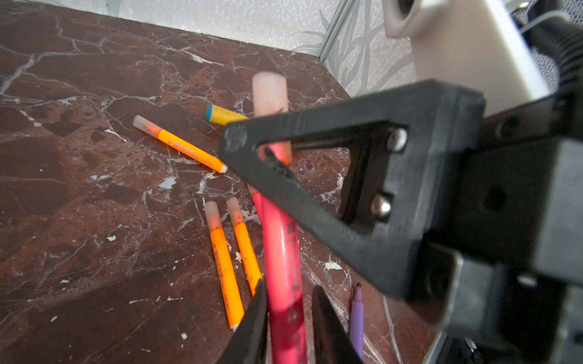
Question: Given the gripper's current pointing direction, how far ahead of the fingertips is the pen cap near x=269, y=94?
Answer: 3.5 cm

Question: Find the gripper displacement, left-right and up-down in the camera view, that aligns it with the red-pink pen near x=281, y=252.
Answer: 0.3 cm left, then 2.8 cm up

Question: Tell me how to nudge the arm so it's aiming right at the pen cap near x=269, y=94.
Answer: 0.8 cm left, then 7.9 cm up

